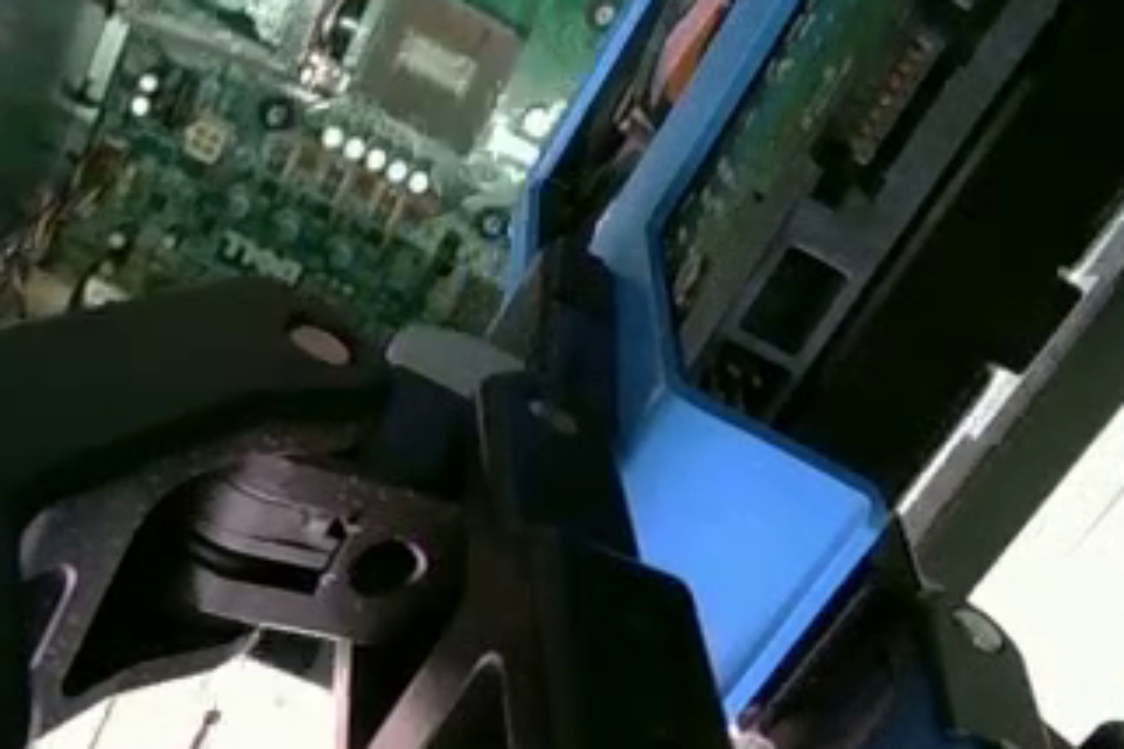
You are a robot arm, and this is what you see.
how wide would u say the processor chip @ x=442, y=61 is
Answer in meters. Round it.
0.04 meters
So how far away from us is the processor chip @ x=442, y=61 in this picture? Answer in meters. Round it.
0.42 meters
